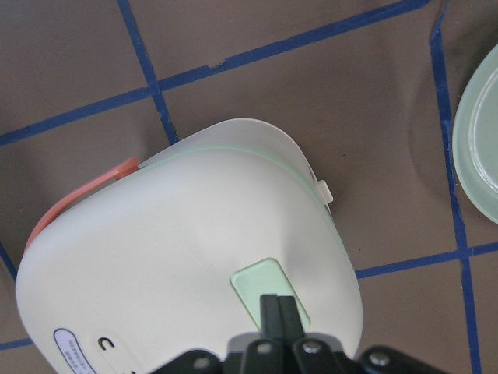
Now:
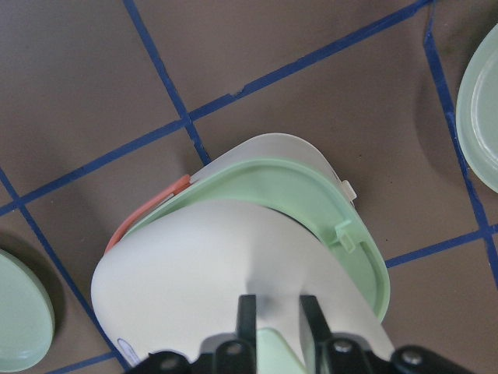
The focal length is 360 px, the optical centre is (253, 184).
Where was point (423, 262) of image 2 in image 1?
[394, 278]
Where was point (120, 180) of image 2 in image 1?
[71, 148]
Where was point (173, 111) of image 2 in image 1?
[141, 76]
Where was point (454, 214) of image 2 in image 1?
[434, 231]
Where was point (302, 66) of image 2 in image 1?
[293, 46]
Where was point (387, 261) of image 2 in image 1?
[357, 271]
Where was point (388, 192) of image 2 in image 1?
[368, 199]
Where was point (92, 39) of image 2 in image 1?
out of view
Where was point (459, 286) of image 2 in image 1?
[427, 306]
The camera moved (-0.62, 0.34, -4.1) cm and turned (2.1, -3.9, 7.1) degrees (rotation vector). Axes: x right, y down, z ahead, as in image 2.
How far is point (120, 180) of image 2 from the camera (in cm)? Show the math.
Same point in image 1: (71, 148)
Lens distortion: small
Corrected for the turn = (71, 148) rotated by (-2.1, 3.9, -7.1) degrees = (99, 183)
Shift in x = 99 - 120 = -21 px
Pixels from centre = 99 - 253 = -154 px
Depth = (focal length * move right - pixels from centre * move ahead) / shift = (360 * (-0.62) - (-154) * (-4.1)) / (-21) = (-223.2 - 631.4) / (-21) = -854.6 / (-21) = 40.7 cm
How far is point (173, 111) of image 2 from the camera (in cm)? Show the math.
Same point in image 1: (141, 76)
Lens distortion: small
Corrected for the turn = (141, 76) rotated by (-2.1, 3.9, -7.1) degrees = (157, 105)
Shift in x = 157 - 173 = -16 px
Pixels from centre = 157 - 253 = -96 px
Depth = (focal length * move right - pixels from centre * move ahead) / shift = (360 * (-0.62) - (-96) * (-4.1)) / (-16) = (-223.2 - 393.6) / (-16) = -616.8 / (-16) = 38.5 cm
